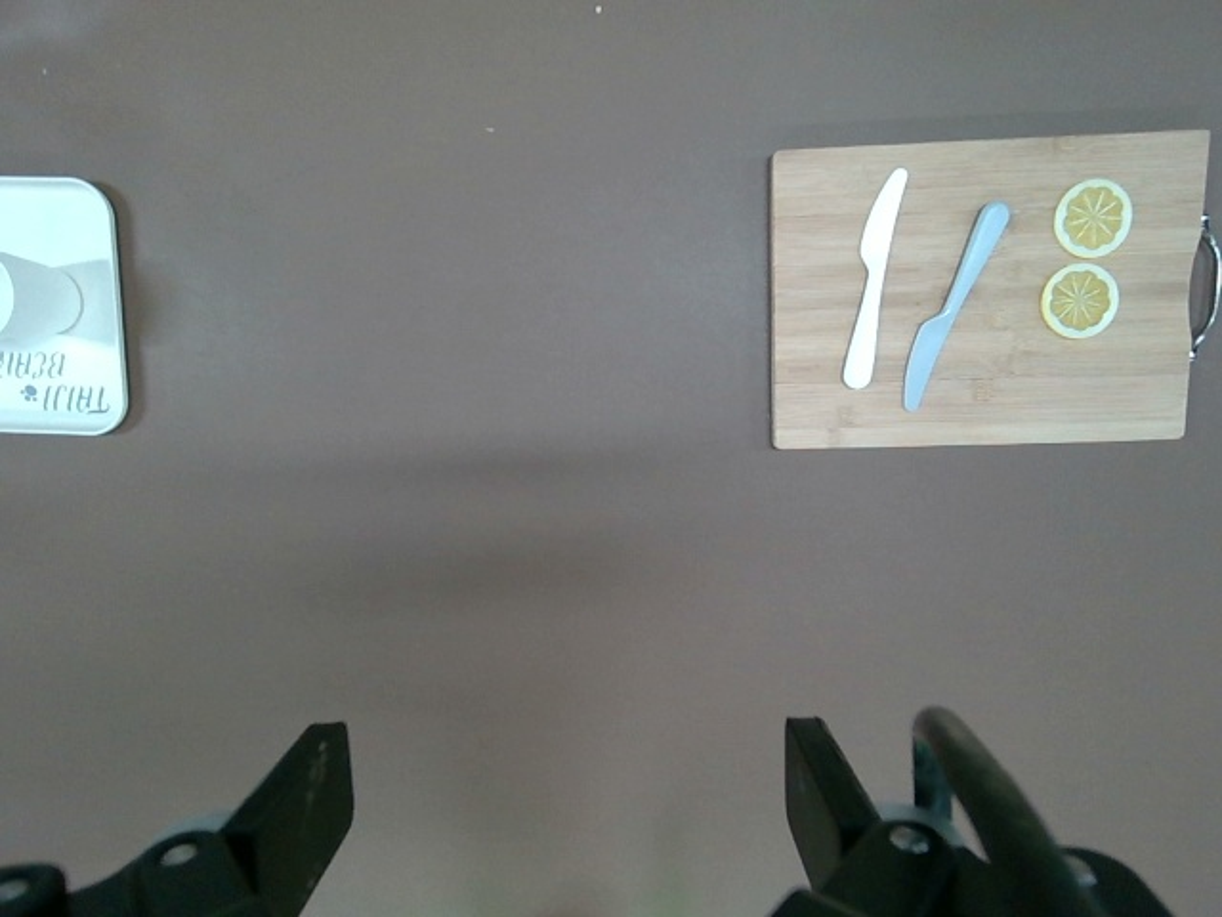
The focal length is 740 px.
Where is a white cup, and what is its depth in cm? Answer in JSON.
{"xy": [41, 297], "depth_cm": 64.7}
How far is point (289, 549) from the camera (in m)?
0.668
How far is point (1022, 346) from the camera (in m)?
0.586
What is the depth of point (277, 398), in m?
0.649
